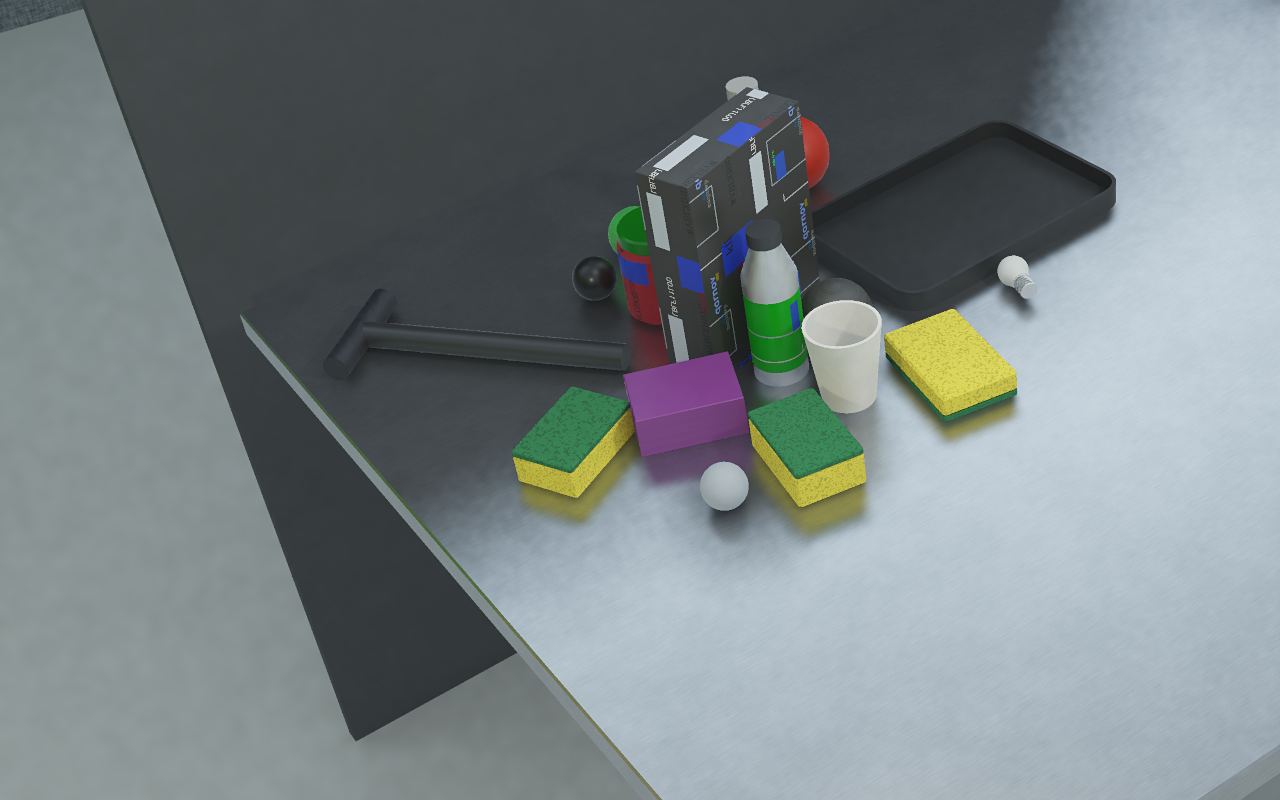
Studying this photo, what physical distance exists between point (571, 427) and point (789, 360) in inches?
7.93

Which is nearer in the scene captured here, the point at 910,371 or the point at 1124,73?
the point at 910,371

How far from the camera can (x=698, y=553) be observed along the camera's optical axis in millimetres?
1533

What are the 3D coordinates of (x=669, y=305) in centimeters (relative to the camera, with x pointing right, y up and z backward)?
(2.6, 8.3, -167.6)

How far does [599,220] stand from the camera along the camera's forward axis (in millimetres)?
1939

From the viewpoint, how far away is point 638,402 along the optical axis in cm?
163.2

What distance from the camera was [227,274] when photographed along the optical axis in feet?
6.741

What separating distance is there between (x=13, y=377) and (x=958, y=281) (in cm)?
204.5

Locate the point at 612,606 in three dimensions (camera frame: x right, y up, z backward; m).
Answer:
(-0.022, -0.162, -1.501)

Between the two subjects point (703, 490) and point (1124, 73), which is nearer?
point (703, 490)

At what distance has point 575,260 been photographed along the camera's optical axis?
1.889 metres

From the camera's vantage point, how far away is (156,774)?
2494mm

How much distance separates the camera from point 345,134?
205.0cm

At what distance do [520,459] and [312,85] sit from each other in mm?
592

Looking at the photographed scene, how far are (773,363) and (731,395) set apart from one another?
69mm

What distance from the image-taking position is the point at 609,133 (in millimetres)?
2237

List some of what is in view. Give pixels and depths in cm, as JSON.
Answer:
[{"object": "sponge", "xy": [950, 365], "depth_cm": 163.0}, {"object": "tray", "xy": [959, 213], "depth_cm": 184.6}]

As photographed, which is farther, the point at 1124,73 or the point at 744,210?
the point at 1124,73
